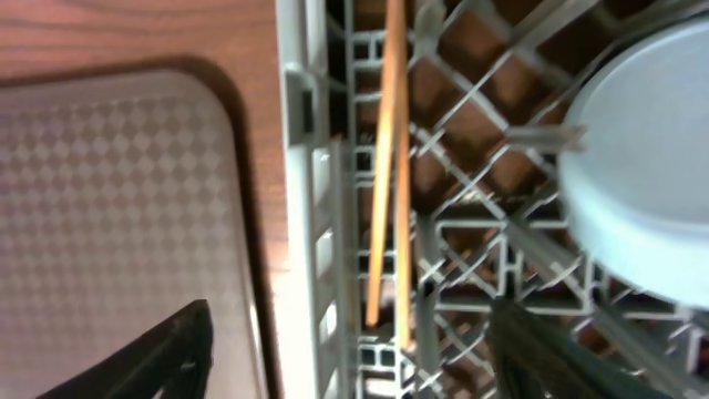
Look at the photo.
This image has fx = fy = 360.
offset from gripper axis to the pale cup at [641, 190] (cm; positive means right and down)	[10.7, -1.9]
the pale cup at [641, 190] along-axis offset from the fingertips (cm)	5.0
